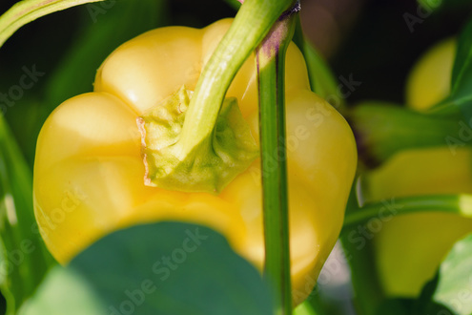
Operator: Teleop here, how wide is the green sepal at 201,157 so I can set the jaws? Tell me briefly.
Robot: I'd say 0.027m.
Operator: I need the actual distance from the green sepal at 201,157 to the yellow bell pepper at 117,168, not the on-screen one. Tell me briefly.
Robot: ~0.021m
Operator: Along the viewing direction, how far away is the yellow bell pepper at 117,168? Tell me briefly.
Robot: Close to 0.250m.
